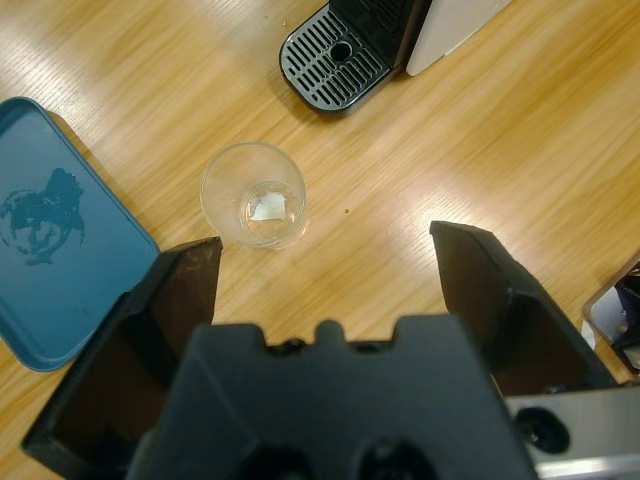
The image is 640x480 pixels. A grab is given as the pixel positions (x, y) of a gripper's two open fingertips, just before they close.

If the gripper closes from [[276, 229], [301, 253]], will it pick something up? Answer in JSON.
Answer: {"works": true}

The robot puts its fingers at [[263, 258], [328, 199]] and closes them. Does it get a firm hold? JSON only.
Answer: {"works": false, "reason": "blocked"}

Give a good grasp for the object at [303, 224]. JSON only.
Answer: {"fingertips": [[277, 225], [309, 244]]}

